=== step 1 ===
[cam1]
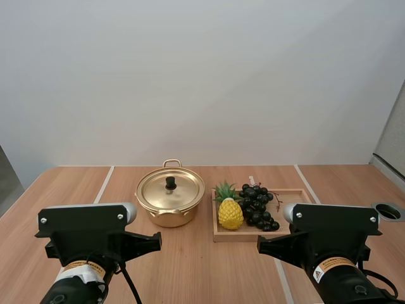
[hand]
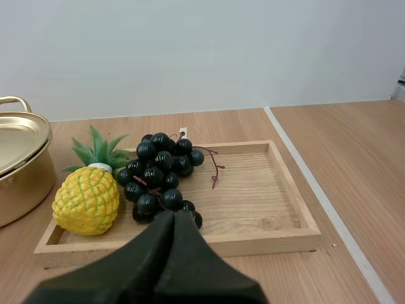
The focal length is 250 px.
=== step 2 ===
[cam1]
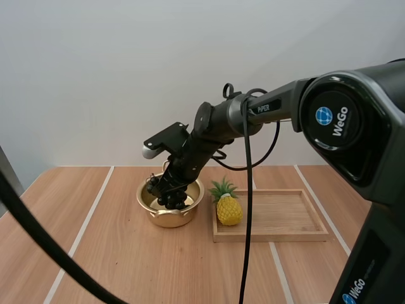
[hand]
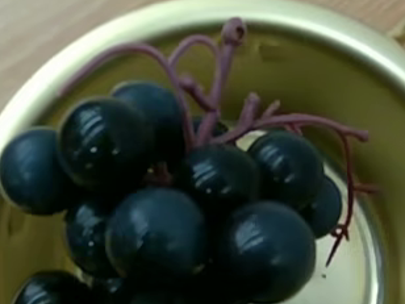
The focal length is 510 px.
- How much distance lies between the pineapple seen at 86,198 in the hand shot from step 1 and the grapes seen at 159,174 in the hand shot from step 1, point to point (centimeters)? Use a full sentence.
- The estimated distance from the grapes seen at 159,174 in the hand shot from step 1 to the pineapple seen at 86,198 in the hand shot from step 1 is 7.1 centimeters.
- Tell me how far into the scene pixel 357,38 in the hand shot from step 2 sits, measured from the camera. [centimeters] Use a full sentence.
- The scene depth at pixel 357,38 in the hand shot from step 2 is 15.7 centimeters.
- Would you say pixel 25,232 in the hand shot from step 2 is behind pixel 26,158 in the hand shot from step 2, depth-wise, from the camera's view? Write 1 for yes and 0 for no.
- 1
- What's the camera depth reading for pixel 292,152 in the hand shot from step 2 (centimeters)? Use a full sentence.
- The scene depth at pixel 292,152 in the hand shot from step 2 is 12.1 centimeters.
